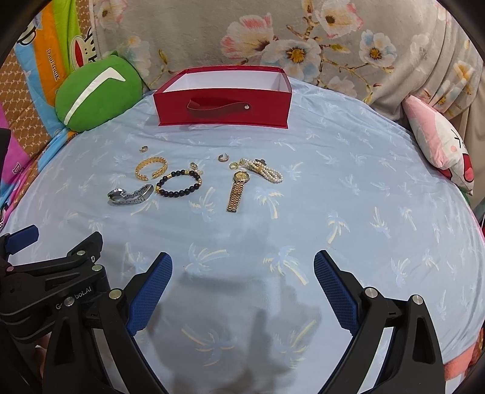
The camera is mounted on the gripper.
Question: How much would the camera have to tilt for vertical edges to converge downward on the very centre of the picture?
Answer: approximately 43 degrees

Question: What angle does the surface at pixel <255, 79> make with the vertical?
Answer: approximately 5 degrees

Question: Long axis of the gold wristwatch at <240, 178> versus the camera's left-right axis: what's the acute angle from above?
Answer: approximately 84 degrees

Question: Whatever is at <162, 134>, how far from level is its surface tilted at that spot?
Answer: approximately 0 degrees

